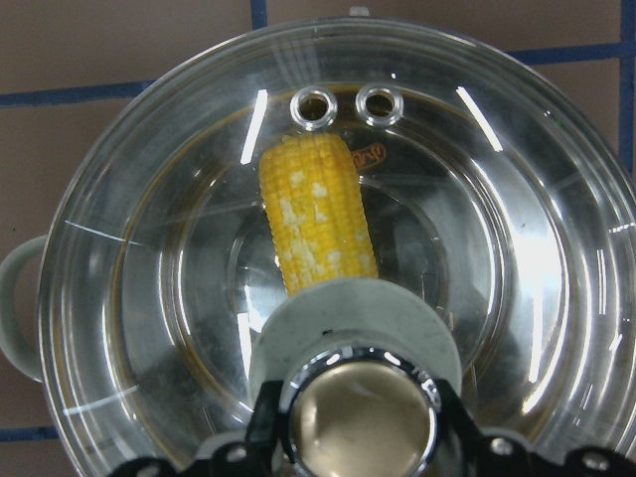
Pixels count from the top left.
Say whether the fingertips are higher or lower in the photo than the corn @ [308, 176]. lower
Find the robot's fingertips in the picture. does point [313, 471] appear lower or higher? lower
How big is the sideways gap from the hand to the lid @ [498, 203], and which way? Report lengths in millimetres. right 77 millimetres
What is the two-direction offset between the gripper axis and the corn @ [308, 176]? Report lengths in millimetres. left 18 millimetres, then up 83 millimetres
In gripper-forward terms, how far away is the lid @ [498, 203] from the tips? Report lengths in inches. about 3.0 inches
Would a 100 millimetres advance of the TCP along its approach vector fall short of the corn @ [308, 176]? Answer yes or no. no
